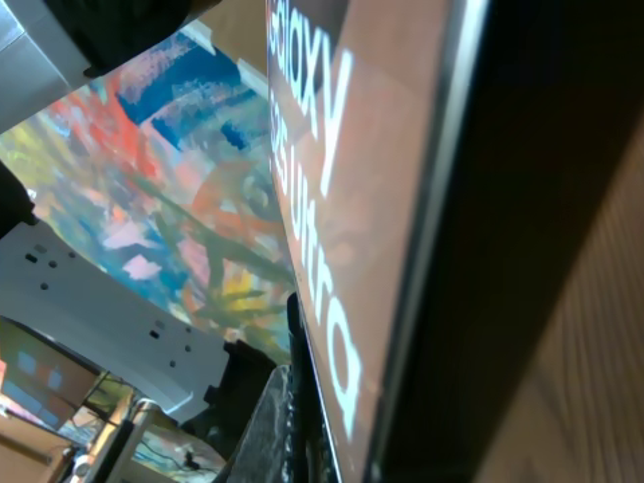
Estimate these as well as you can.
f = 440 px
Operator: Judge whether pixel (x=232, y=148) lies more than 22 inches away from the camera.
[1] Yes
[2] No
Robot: 1
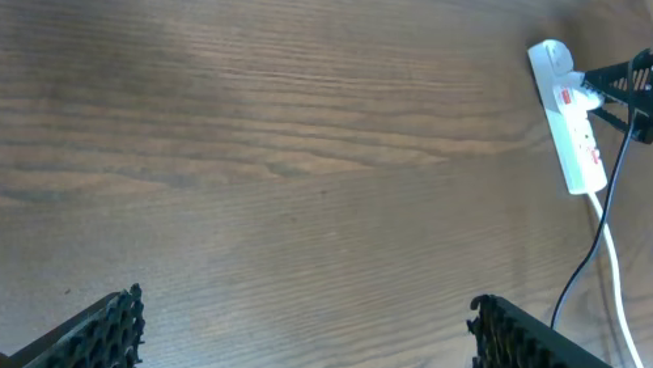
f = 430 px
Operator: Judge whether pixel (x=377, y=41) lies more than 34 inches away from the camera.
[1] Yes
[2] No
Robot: 2
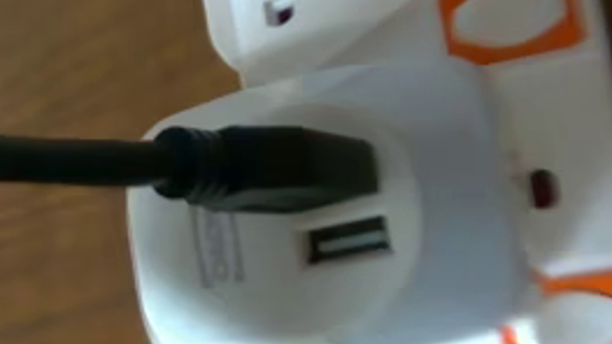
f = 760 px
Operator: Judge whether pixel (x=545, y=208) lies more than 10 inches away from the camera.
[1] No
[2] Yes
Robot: 1
